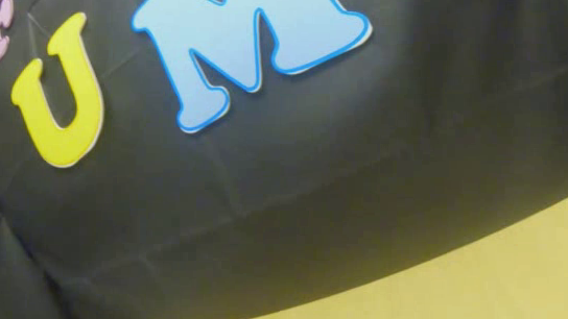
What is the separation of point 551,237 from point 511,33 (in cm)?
35.1

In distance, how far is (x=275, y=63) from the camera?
486 mm

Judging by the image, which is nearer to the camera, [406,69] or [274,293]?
[406,69]

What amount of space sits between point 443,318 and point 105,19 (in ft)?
2.552

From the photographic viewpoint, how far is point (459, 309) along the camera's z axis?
1.145 feet

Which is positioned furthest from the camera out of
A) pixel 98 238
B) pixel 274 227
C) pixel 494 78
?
pixel 98 238

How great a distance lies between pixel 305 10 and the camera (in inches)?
17.58

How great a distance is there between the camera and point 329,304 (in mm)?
498

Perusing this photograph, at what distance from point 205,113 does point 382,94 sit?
0.274m

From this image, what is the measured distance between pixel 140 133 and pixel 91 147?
0.421 ft

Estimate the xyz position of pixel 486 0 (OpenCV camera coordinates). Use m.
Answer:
(0.269, -0.282, 0.392)

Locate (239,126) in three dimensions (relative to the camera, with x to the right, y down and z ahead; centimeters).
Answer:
(-6.9, -6.0, 53.2)

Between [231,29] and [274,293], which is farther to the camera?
[274,293]

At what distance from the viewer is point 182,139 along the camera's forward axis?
0.566 m

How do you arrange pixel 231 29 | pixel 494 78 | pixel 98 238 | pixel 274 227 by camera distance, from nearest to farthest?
pixel 494 78
pixel 231 29
pixel 274 227
pixel 98 238

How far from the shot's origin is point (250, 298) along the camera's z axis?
63.0 centimetres

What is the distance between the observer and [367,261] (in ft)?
1.772

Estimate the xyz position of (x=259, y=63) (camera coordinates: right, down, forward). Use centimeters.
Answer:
(-4.0, -16.3, 49.4)

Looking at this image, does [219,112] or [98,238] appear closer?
[219,112]

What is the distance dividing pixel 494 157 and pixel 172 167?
0.530 meters

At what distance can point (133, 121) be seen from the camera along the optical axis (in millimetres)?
579

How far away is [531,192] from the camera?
462mm

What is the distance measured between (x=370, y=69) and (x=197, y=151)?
307 mm
